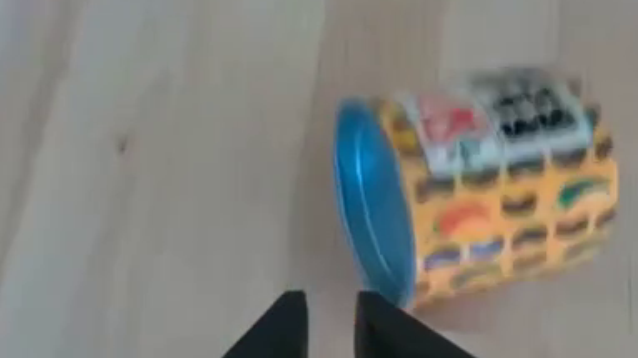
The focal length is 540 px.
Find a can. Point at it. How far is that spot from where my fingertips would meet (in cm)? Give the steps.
Where the fingertips would meet: pixel (322, 323), depth: about 10.9 cm
Can: pixel (475, 169), depth: about 13.5 cm
Ahead = object depth - fingertip depth = 13.5 - 10.9 = 2.6 cm
Right of the fingertips: about 4.1 cm
Down from the fingertips: about -3.4 cm
Straight-line distance = sqrt(ahead^2 + right^2 + down^2) = sqrt(2.6^2 + 4.1^2 + (-3.4)^2) = 5.9 cm
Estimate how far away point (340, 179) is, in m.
0.180
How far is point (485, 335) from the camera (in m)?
0.185
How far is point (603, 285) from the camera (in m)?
0.192
